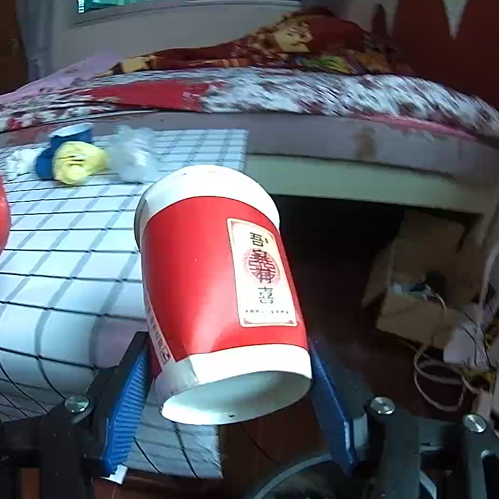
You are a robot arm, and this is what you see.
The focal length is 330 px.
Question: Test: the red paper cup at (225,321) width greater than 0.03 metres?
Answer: Yes

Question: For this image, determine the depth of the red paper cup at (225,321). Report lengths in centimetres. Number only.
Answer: 9.2

